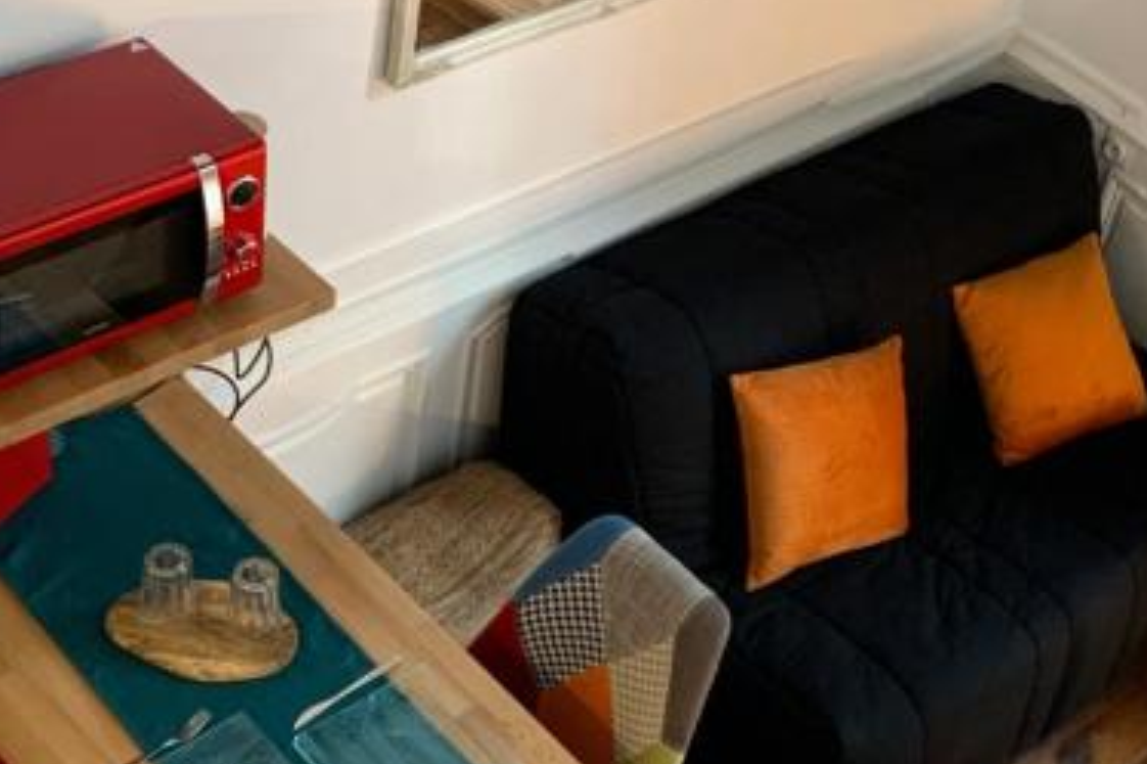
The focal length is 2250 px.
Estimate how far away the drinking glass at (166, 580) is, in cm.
293.6
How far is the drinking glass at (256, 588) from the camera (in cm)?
294.1
